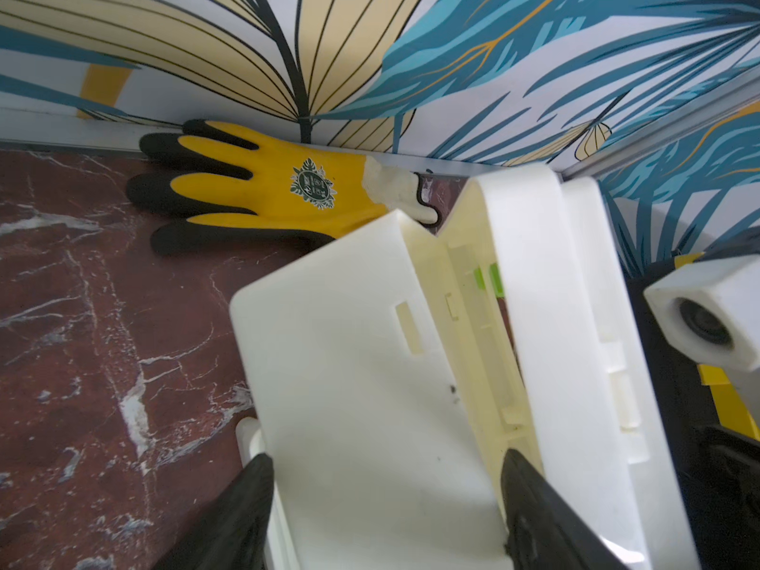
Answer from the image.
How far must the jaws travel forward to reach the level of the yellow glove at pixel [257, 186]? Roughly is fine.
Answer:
approx. 184 mm
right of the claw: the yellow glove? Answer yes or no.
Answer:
no
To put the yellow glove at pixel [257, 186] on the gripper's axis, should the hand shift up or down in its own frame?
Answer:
up
